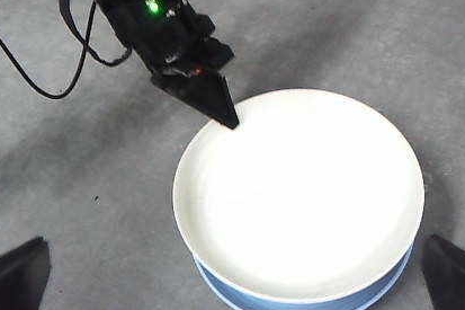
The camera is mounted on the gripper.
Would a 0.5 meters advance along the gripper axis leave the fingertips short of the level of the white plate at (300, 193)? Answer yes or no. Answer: no
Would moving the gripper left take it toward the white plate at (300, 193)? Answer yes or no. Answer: no
